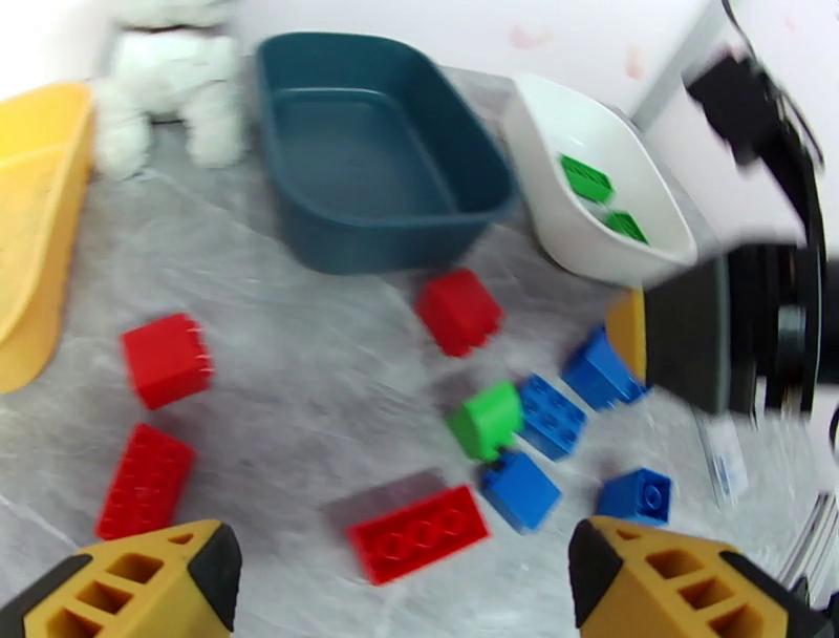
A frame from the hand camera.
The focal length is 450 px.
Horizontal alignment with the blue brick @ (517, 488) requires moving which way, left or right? right
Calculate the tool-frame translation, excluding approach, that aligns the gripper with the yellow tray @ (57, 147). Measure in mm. 295 left / 104 up
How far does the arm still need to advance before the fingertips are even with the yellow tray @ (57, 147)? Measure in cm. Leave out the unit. 23.5
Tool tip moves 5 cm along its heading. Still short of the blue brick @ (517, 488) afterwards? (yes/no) Yes
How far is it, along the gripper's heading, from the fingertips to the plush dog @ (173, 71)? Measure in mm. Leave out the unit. 211
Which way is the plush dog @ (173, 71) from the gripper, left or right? left
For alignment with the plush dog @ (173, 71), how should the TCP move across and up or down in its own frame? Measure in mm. 152 left / 132 up
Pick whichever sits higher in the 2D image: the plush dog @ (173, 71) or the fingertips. The plush dog @ (173, 71)
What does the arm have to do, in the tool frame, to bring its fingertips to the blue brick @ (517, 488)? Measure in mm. 59 right / 98 down / 102 forward
